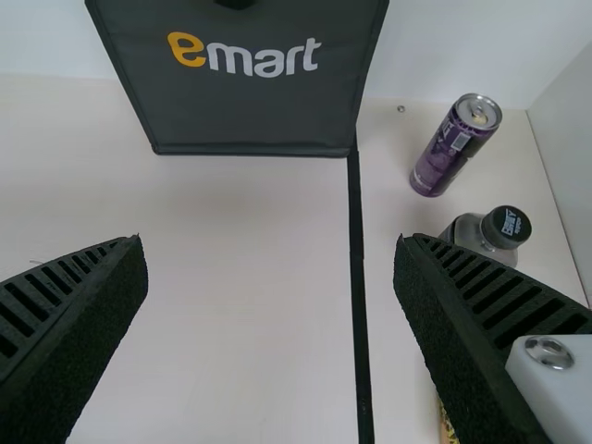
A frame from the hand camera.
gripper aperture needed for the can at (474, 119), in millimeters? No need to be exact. 52
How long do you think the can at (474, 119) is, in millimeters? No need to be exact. 158
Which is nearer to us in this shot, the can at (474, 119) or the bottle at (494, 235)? bottle
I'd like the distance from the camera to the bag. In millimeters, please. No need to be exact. 386
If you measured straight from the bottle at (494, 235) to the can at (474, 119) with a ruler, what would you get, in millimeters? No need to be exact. 150
